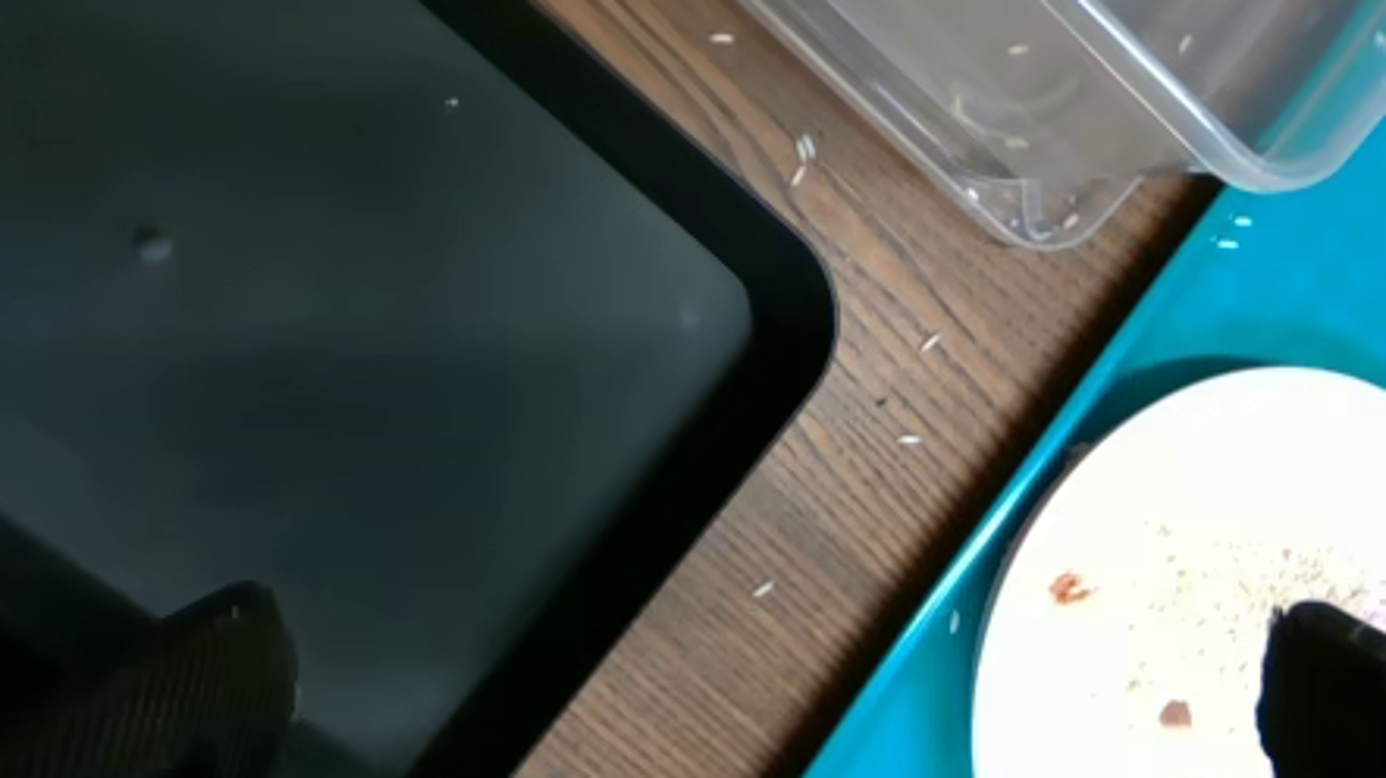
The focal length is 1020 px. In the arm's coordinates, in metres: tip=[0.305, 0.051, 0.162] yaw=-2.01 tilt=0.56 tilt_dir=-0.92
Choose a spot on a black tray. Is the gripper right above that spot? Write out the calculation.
Black tray: pixel (286, 299)
Where the gripper would land: (590, 434)
Offset right in the picture ≈ -0.071 m
Offset up in the picture ≈ 0.033 m
Picture right, in the arm's axes = (cos(yaw), sin(yaw)) = (cos(-2.01), sin(-2.01)) = (-0.425, -0.905)
Picture up, in the arm's axes = (-sin(yaw), cos(yaw)) = (0.905, -0.425)
Move = offset right · picture right + offset up · picture up = -0.071 · (-0.425, -0.905) + 0.033 · (0.905, -0.425) = (0.060, 0.050) m
Goal = tip + move = (0.305, 0.051) + (0.060, 0.050) = (0.365, 0.101) m
Length of the move = √(0.060² + 0.050²) = 0.078 m
Lined up (within 0.02 m)? 0.078 ≥ 0.02, so no
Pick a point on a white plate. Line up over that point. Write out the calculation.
White plate: pixel (1284, 478)
Where the gripper would land: (590, 434)
Offset right in the picture ≈ 0.201 m
Offset up in the picture ≈ -0.016 m
Picture right, in the arm's axes = (cos(yaw), sin(yaw)) = (cos(-2.01), sin(-2.01)) = (-0.425, -0.905)
Picture up, in the arm's axes = (-sin(yaw), cos(yaw)) = (0.905, -0.425)
Move = offset right · picture right + offset up · picture up = 0.201 · (-0.425, -0.905) + (-0.016) · (0.905, -0.425) = (-0.100, -0.175) m
Goal = tip + move = (0.305, 0.051) + (-0.100, -0.175) = (0.205, -0.124) m
Length of the move = √((-0.100)² + (-0.175)²) = 0.202 m
Lined up before moving (within 0.02 m)? 0.202 ≥ 0.02, so no
